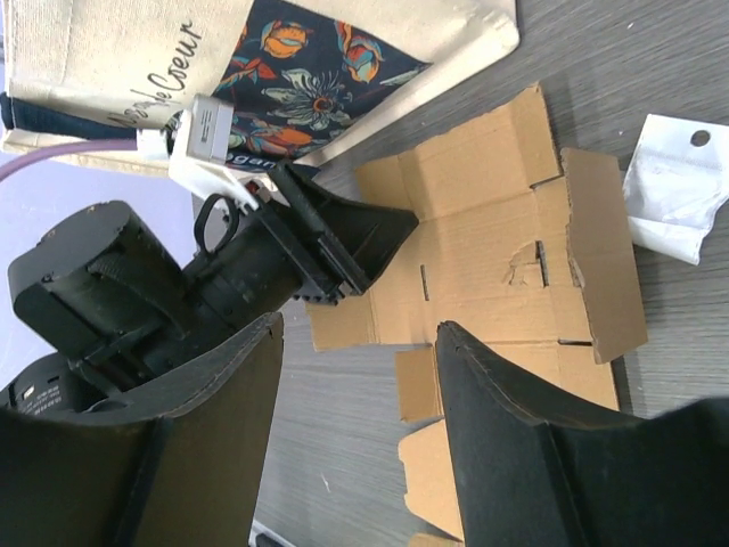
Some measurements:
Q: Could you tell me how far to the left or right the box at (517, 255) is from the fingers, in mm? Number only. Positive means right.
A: +105
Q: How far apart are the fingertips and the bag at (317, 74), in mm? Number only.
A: 212
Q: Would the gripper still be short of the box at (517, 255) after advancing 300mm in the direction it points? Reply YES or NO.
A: NO
